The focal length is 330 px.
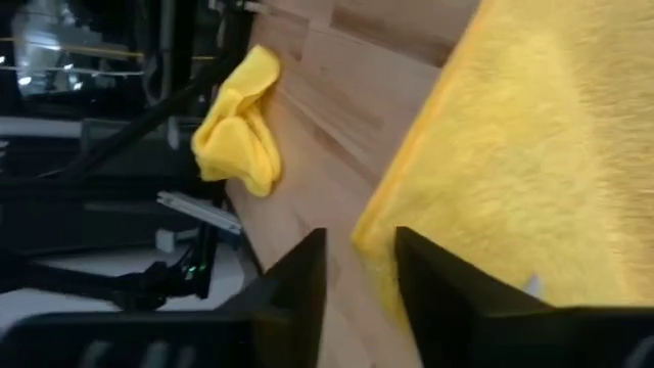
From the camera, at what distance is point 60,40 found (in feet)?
10.149

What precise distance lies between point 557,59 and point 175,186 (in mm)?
550

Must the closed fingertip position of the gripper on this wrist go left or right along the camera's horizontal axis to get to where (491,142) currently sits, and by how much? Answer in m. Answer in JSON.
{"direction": "right", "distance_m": 0.057}

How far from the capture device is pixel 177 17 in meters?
0.736

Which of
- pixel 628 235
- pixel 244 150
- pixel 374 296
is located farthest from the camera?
pixel 244 150

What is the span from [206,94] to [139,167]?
15.9cm

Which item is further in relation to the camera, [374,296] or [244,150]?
[244,150]

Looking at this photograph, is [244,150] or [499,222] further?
[244,150]

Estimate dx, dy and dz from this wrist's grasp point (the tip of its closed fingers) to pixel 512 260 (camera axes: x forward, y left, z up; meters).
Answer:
(0.031, -0.066, -0.013)

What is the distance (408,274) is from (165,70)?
2.772ft

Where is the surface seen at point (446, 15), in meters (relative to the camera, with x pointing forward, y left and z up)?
(0.202, -0.070, 0.104)

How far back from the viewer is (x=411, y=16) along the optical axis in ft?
0.740

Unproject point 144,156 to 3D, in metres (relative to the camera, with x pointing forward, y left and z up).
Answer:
(0.525, 0.300, 0.046)

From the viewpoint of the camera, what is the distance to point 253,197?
18.78 inches

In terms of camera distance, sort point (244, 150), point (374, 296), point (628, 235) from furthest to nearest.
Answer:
point (244, 150), point (374, 296), point (628, 235)

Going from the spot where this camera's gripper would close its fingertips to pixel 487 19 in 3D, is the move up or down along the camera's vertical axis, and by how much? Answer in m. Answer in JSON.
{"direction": "up", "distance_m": 0.091}

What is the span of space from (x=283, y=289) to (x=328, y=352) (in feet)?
0.949

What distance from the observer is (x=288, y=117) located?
0.381 metres

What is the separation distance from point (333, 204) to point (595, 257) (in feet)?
0.666

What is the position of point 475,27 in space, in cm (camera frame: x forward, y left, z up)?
(14.7, -6.4, 7.1)

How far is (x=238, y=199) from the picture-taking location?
0.534m

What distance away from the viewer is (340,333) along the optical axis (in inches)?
11.79

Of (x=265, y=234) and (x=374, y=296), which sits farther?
(x=265, y=234)

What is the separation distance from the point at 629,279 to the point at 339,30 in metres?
0.267

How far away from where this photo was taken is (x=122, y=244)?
7.543ft

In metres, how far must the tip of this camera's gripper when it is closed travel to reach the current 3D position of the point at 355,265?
0.179

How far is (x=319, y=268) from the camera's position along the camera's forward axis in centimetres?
7.8
